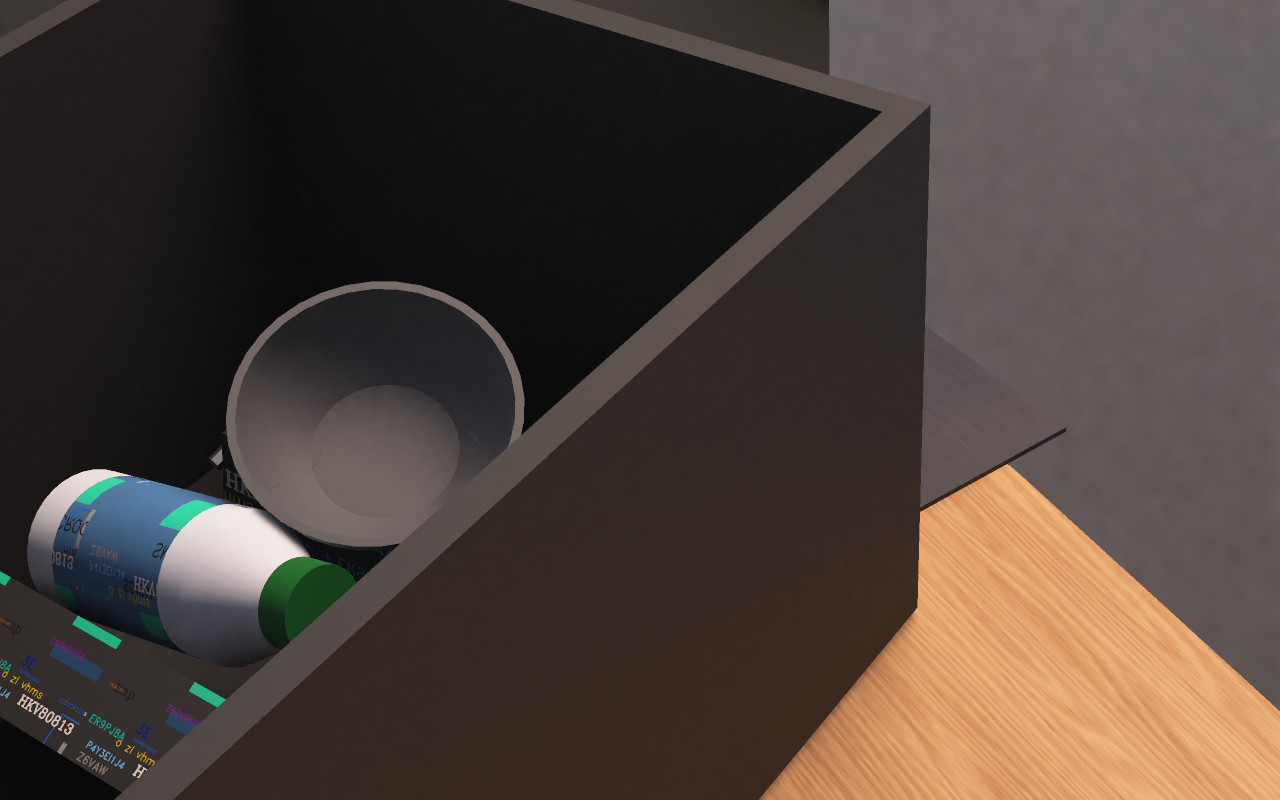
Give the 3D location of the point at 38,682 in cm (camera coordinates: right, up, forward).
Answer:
(-19.1, -9.0, 63.5)

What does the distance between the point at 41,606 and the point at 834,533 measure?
26.0cm

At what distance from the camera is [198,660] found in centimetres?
75.7

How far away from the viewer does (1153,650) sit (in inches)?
28.94

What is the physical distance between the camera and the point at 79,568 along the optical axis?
65.8 centimetres

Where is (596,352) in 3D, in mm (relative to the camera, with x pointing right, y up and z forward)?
(-17, 18, 770)

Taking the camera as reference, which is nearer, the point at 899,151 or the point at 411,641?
the point at 411,641

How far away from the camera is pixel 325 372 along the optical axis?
68.6 cm

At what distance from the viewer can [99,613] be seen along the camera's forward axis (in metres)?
0.661

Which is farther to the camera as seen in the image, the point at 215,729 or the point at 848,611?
the point at 848,611

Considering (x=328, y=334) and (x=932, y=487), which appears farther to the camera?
(x=932, y=487)

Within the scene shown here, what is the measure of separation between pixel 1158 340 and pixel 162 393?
0.668m

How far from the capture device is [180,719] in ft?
2.005

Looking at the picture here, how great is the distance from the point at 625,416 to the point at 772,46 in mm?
1953

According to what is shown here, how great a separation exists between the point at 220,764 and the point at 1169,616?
427 mm

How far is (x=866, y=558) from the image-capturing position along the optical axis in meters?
0.698

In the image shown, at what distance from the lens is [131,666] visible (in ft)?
2.054

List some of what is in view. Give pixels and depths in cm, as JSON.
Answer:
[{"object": "bottle", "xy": [178, 567], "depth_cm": 62.5}]
